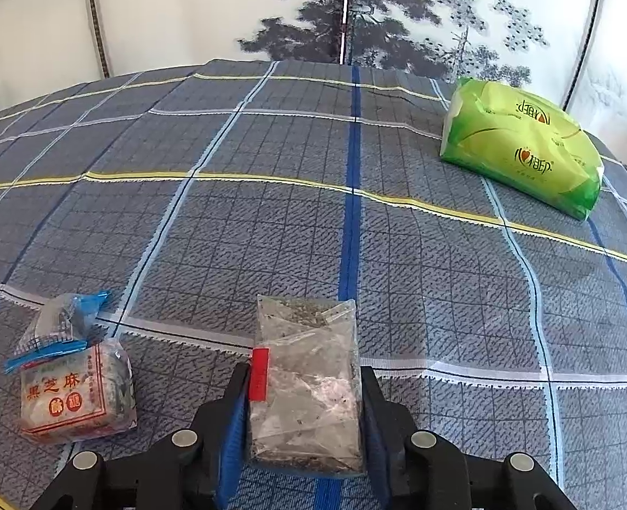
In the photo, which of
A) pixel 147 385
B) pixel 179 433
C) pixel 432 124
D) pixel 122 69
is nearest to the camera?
pixel 179 433

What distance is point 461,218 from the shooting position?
0.20m

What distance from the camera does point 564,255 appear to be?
183mm

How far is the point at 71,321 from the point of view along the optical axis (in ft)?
0.34

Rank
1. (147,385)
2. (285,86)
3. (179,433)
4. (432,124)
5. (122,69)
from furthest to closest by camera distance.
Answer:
(122,69), (285,86), (432,124), (147,385), (179,433)

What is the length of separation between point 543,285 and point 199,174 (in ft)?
0.74

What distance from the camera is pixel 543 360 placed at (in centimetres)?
13.2

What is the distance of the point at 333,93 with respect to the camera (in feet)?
1.05

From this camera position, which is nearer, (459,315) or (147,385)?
(147,385)

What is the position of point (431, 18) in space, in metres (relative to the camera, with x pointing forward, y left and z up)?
(0.443, -0.201, 0.404)

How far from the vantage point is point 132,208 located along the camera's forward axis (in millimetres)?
189

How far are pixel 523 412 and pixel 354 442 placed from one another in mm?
87

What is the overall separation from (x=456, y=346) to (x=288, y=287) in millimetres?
81

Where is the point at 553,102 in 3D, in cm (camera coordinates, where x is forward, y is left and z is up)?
(52.8, -50.7, 33.6)

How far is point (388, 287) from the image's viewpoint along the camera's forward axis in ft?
0.51

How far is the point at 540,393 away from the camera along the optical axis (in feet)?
0.40

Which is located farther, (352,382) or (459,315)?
(459,315)

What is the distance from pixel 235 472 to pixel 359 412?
4.1 cm

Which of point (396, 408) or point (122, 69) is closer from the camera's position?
point (396, 408)

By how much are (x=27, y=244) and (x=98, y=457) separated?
0.616 feet

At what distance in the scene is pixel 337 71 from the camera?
0.38 m

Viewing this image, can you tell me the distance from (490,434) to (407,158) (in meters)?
0.19

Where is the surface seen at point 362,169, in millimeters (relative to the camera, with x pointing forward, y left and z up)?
(223, -33, 58)
